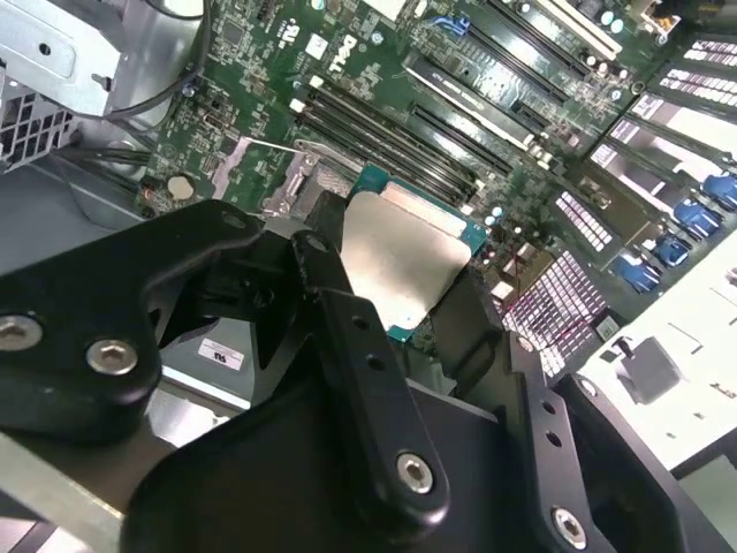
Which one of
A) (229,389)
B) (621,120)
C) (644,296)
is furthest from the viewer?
(621,120)

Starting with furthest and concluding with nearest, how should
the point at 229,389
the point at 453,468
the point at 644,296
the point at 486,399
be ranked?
the point at 229,389, the point at 644,296, the point at 486,399, the point at 453,468

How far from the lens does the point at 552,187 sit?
36.4 centimetres

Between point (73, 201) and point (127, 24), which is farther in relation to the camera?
point (73, 201)

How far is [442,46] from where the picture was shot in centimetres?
31.3

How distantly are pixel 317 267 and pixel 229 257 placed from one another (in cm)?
1.9

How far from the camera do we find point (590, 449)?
103 mm

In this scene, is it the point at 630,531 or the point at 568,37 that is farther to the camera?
the point at 568,37

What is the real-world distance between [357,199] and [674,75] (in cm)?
28.6

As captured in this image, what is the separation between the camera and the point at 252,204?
37.6 centimetres

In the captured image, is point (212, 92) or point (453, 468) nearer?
point (453, 468)

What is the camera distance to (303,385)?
7.7 cm

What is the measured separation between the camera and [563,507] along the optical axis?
0.229 feet

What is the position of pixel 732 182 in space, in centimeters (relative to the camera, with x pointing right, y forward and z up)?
(19.0, 23.4, 4.8)

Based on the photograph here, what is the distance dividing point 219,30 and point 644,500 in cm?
34.4

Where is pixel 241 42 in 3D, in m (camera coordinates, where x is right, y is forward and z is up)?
(-0.087, 0.314, 0.161)

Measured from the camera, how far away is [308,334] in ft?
0.294

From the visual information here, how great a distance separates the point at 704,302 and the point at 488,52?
305 mm

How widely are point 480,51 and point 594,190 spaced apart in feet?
0.404

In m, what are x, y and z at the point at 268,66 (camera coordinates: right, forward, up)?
(-0.070, 0.322, 0.148)

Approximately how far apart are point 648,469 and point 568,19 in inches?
11.86

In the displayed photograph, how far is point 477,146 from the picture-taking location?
0.342 m

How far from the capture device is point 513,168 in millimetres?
348
